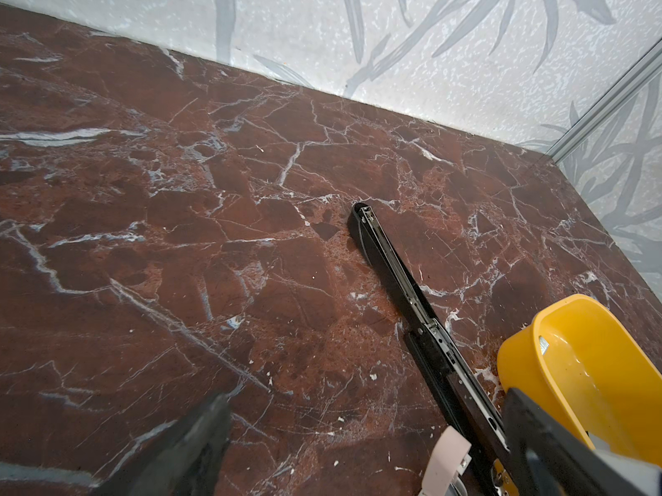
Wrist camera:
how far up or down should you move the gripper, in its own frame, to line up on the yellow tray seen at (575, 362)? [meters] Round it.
0.19 m down.

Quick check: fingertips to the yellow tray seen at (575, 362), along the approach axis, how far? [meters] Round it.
0.19 m forward.

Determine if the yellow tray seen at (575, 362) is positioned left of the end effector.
No

